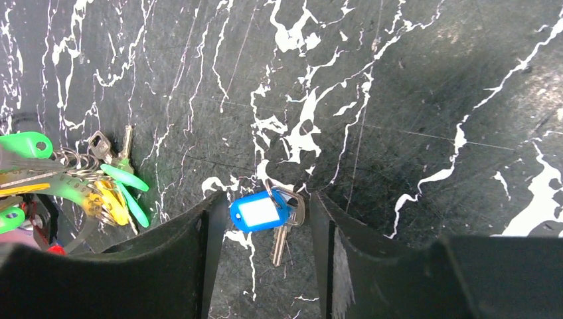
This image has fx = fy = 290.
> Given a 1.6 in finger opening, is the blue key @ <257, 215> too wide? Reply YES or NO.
NO
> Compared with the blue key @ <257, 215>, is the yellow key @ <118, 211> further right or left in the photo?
left
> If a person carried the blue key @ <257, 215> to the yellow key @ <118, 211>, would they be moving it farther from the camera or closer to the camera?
farther
